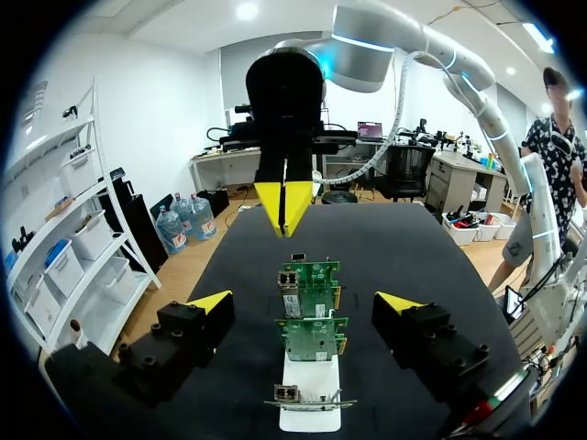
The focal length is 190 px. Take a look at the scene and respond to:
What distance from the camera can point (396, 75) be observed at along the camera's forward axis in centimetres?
205.5

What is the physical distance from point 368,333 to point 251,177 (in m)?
3.26

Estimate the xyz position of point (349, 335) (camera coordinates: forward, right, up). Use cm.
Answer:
(27.3, 7.8, -18.4)

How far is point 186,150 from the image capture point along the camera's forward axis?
88.34 inches

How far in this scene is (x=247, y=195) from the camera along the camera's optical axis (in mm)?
2840

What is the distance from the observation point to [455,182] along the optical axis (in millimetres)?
1403

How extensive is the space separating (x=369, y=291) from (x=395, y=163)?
5.306 ft

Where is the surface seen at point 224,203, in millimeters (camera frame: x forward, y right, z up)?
(2484, -1071, 277)

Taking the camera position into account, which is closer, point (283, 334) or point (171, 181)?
point (283, 334)

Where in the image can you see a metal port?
(291,278)

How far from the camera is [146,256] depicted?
132.1 cm

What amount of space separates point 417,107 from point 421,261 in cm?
304.4

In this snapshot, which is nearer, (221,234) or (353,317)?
(353,317)

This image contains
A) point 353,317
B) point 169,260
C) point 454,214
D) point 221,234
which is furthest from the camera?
point 221,234

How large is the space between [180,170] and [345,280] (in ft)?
8.69

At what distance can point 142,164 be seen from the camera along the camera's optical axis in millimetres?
1498

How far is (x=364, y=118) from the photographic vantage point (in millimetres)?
2562

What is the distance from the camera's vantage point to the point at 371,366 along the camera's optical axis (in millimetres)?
219
